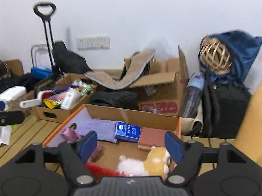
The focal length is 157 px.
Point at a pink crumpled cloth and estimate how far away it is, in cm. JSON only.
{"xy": [68, 133], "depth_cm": 38.5}
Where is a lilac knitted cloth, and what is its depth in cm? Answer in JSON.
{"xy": [99, 128], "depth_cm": 46.2}
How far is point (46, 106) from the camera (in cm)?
54.5
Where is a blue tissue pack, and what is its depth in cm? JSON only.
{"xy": [128, 131], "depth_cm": 44.3}
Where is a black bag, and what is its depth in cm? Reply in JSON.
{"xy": [224, 107], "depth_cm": 57.9}
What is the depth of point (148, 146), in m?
0.398
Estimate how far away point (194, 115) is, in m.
0.535
